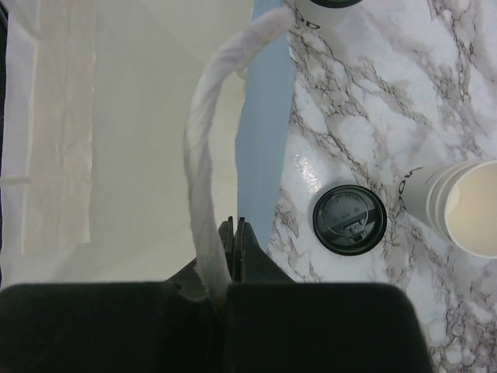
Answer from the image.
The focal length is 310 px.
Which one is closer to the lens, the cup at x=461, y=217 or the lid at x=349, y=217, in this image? The cup.
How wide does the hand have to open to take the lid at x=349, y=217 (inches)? 3.7 inches.
